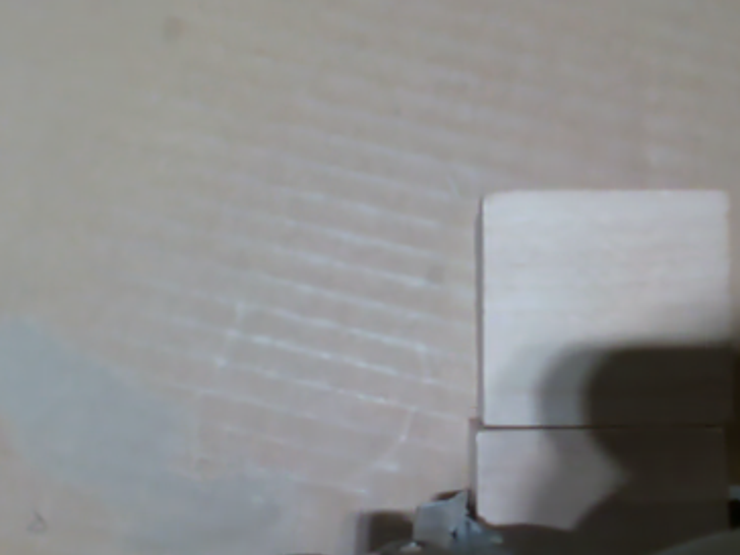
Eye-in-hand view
est. distance point x=62, y=326 to point x=177, y=116 (cm):
6.3
range point x=281, y=436 to point x=407, y=15 (cm):
11.5
viewer distance to point x=273, y=403 (cm):
23.9
point x=281, y=436 distance from viewpoint (cm):
23.8
